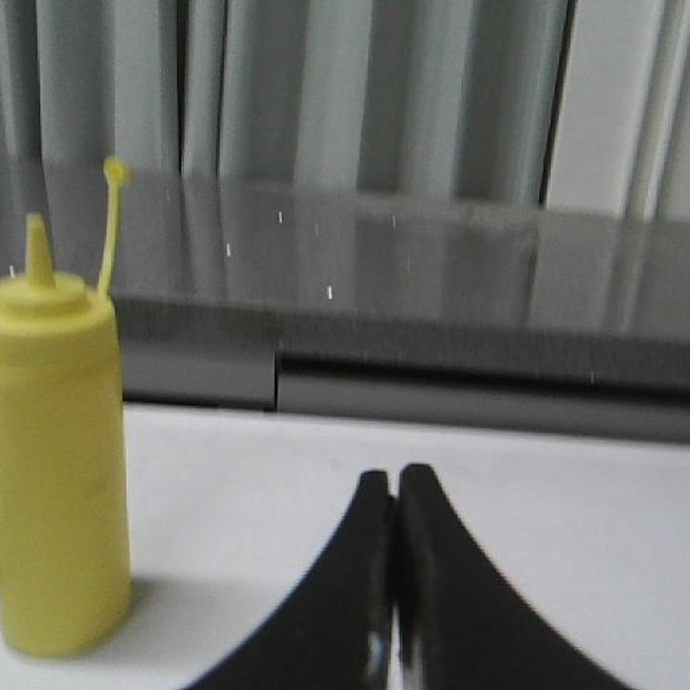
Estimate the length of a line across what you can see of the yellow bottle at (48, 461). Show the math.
Real span ~ 20.2 cm
Endpoints: (46, 237), (51, 655)
Apparent span = sqrt((51 - 46)**2 + (655 - 237)**2) = 418 px
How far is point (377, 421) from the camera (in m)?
0.61
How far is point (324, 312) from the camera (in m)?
0.57
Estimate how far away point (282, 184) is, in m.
1.17
